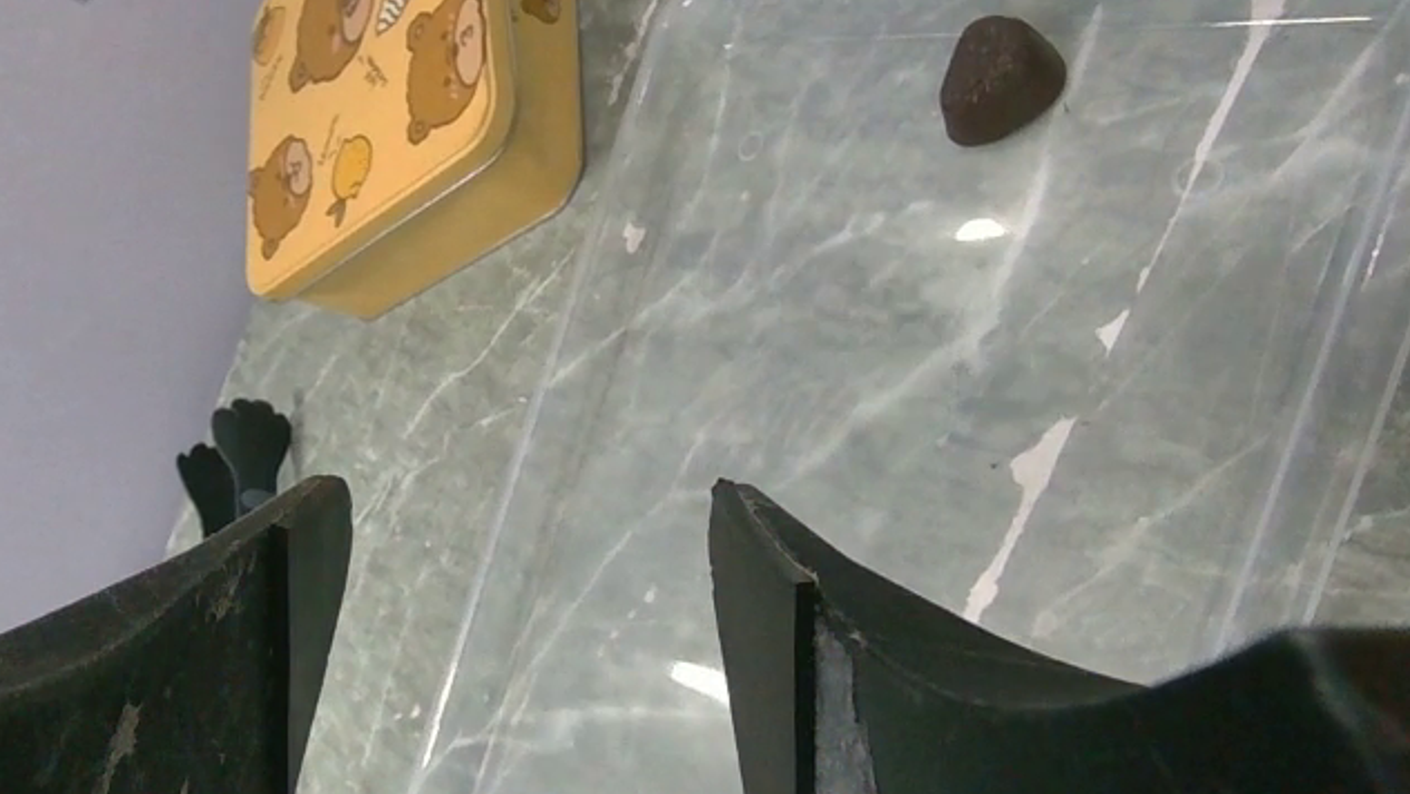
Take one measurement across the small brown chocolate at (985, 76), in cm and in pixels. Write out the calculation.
Real size ~ 2.9 cm
Edge pixels: (955, 46), (1030, 121)
Size in pixels = sqrt((1030 - 955)**2 + (121 - 46)**2) = 106 px
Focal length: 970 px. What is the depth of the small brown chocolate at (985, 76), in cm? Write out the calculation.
Depth = focal length * real size / size in pixels = 970 * 2.9 / 106 = 26.5 cm
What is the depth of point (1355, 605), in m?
0.193
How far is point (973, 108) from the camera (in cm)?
26.3
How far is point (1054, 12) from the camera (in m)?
0.266
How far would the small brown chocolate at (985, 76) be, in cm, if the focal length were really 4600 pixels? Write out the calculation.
Depth = focal length * real size / size in pixels = 4600 * 2.9 / 106 = 125.8 cm
